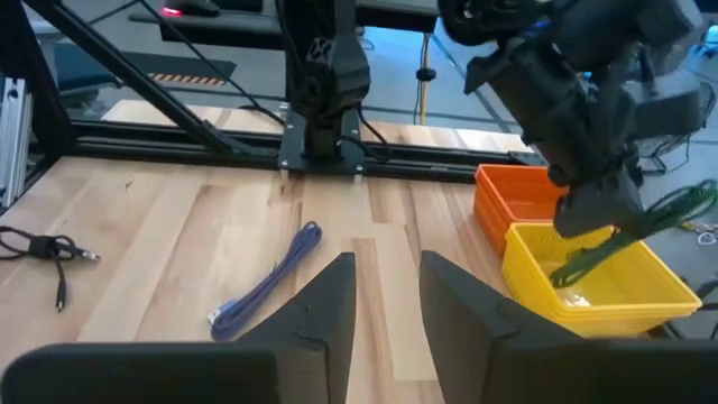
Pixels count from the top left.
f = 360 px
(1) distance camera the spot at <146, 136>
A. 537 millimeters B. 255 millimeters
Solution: A. 537 millimeters
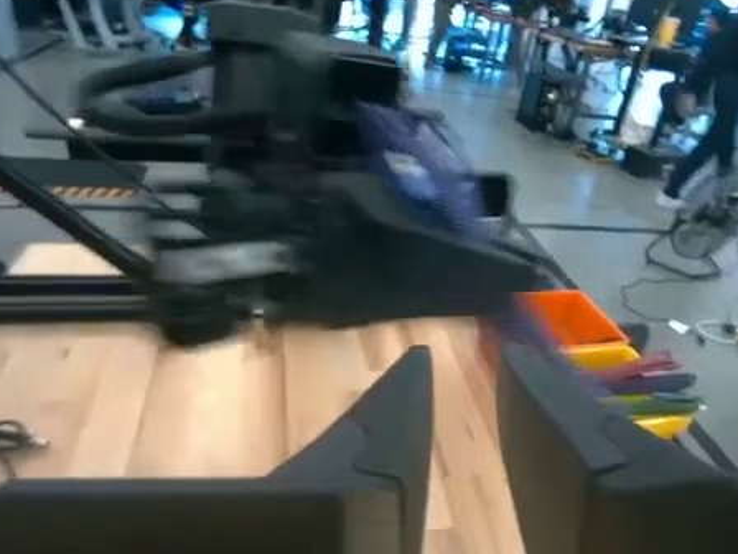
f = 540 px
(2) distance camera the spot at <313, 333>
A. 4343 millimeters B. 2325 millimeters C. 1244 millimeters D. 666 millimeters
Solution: D. 666 millimeters
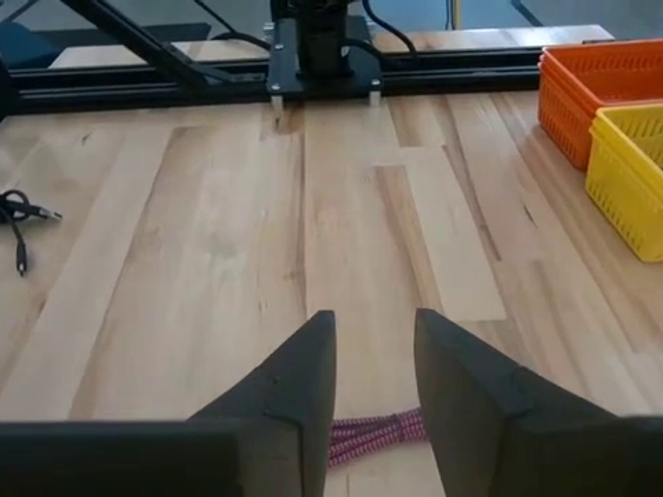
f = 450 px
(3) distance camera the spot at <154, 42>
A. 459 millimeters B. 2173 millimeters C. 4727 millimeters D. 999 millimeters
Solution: A. 459 millimeters
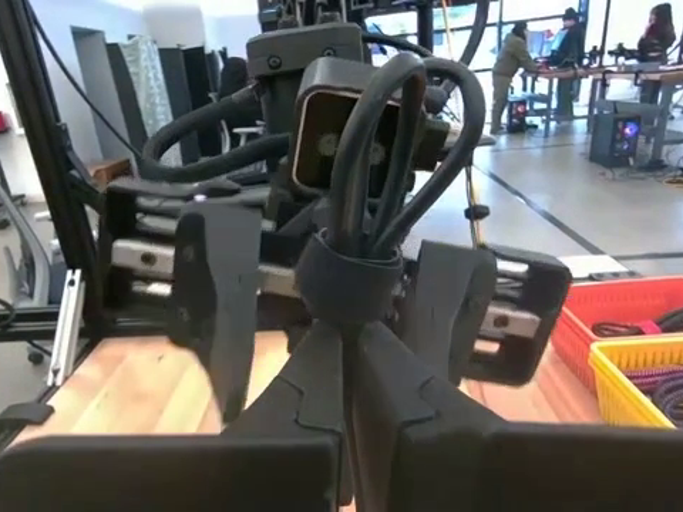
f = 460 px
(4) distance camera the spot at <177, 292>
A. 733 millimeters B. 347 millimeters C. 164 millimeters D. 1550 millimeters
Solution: C. 164 millimeters
